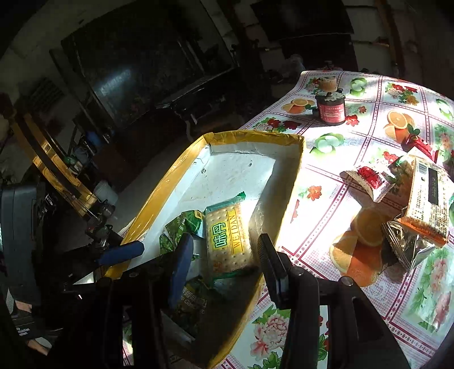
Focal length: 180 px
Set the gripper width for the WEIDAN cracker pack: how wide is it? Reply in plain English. The breadth of the WEIDAN cracker pack is about 1.8 inches.
